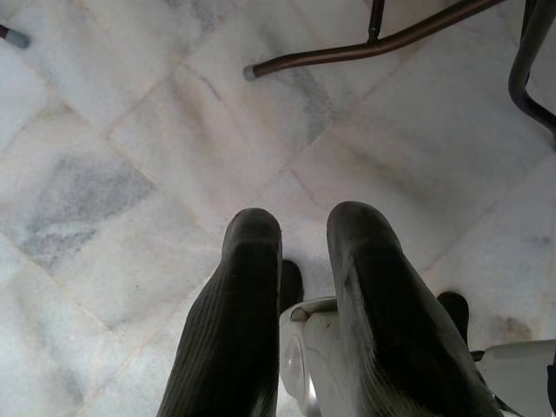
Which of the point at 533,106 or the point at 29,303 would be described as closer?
the point at 533,106

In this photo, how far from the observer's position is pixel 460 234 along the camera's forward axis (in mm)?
646

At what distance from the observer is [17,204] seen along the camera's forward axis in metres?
0.620

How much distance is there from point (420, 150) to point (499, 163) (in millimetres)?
154

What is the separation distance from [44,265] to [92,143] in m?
0.231

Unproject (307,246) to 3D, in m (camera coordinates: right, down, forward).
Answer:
(0.049, 0.072, 0.637)

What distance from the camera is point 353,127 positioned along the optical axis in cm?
64.9

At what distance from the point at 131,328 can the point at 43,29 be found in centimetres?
55.8

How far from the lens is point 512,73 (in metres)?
0.477

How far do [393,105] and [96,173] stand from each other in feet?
1.816

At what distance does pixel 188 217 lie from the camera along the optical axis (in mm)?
630

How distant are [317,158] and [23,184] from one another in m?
0.525

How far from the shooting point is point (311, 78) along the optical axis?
0.649 metres

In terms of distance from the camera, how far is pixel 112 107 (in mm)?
632

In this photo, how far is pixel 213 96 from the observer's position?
0.640 metres

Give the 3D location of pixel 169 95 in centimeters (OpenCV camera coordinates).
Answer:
(-20.0, -20.1, 63.7)

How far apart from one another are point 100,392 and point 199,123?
0.506m

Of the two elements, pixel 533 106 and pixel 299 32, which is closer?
pixel 533 106

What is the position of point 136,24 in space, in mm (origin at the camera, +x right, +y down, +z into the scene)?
(-262, -330, 638)

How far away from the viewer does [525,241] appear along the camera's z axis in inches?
25.60
